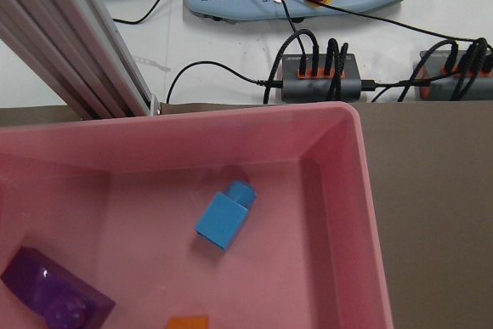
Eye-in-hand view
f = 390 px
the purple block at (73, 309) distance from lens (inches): 11.6
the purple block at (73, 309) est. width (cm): 4.3
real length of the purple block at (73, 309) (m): 0.092
